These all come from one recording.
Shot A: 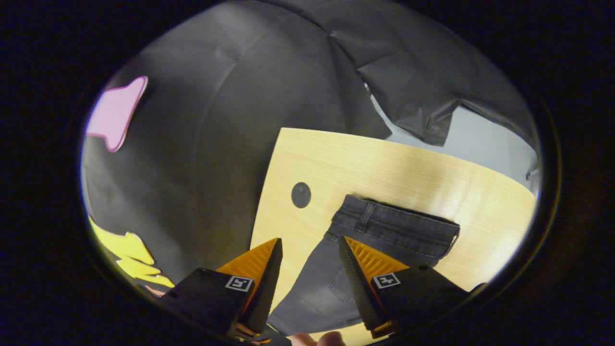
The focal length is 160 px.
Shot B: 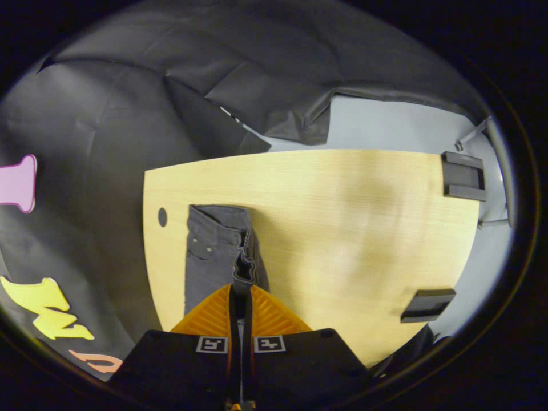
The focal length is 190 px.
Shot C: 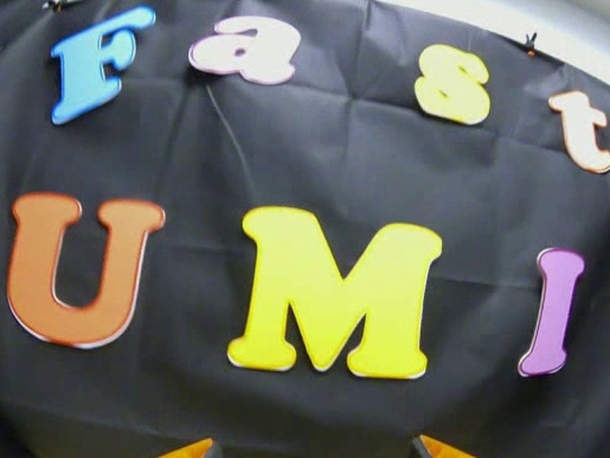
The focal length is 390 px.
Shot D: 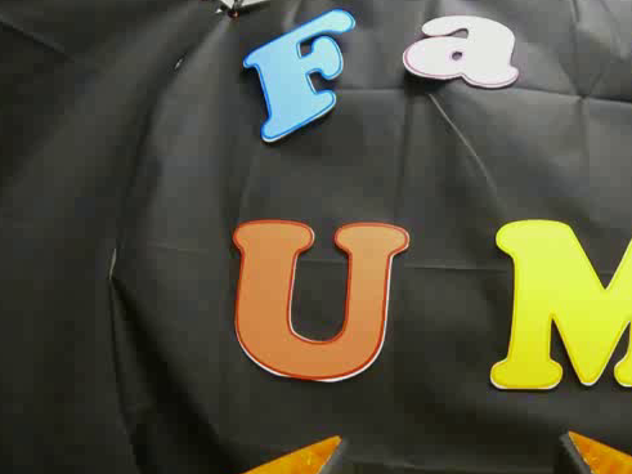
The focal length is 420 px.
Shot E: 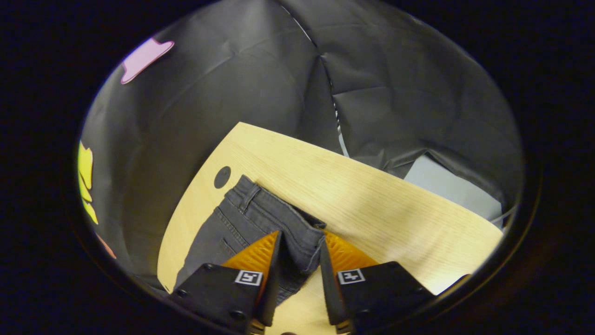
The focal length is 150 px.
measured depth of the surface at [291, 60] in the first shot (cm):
28.9
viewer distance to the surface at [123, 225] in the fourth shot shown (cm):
91.1
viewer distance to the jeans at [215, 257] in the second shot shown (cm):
30.6
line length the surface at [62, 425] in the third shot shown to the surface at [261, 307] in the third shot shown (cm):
45.0
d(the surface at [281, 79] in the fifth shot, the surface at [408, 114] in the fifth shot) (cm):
63.4
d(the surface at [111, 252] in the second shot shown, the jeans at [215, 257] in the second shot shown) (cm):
38.2
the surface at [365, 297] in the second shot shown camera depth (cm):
19.3
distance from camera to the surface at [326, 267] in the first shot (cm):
23.4
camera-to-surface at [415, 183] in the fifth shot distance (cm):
75.8
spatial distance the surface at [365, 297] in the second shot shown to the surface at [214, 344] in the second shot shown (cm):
21.4
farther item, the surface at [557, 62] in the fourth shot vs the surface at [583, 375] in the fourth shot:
surface at [557, 62] in the fourth shot
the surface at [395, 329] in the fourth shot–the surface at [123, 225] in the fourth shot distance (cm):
68.0
